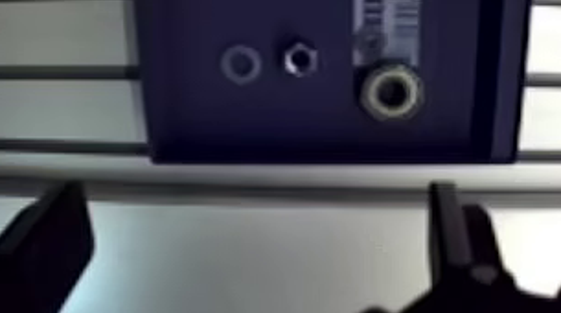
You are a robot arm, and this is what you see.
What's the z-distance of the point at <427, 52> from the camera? 384 mm
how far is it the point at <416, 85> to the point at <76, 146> 218 mm
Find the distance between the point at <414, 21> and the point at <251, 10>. 90 mm
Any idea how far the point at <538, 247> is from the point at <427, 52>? 152 mm
